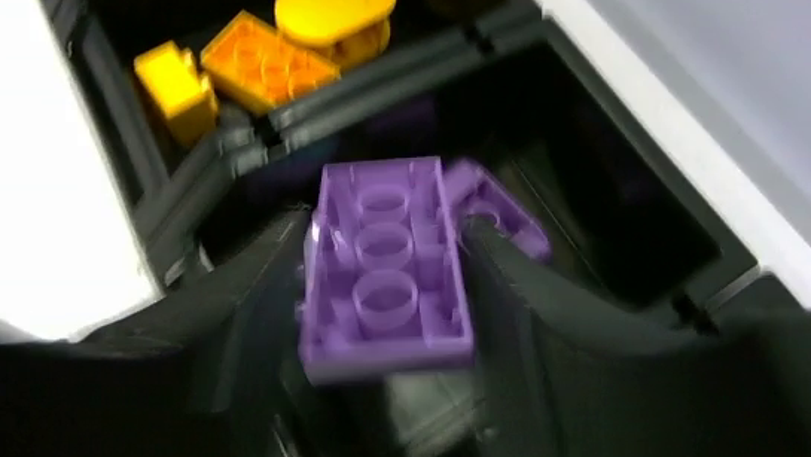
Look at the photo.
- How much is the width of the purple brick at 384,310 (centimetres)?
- 3.3 centimetres
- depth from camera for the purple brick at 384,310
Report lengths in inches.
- 5.0 inches
